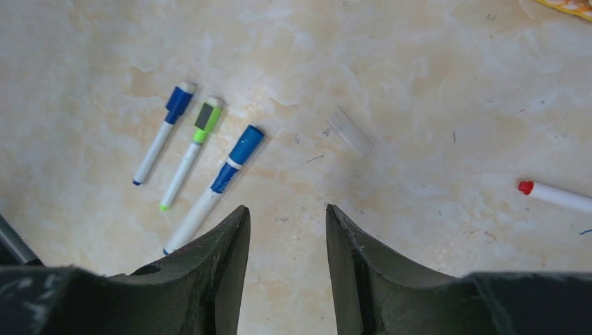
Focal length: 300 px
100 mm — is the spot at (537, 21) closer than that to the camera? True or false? false
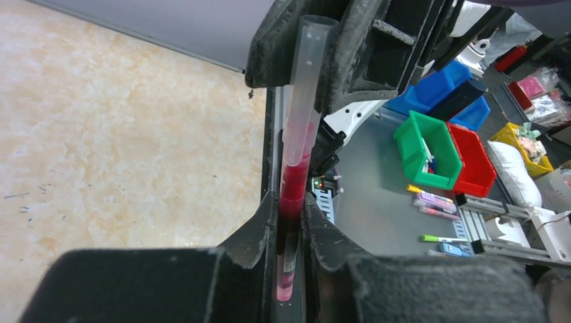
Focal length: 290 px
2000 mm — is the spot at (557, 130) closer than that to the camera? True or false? false
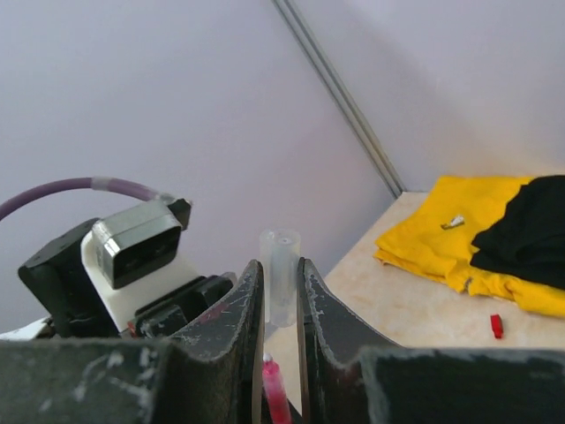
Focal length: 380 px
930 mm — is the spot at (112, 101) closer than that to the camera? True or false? true
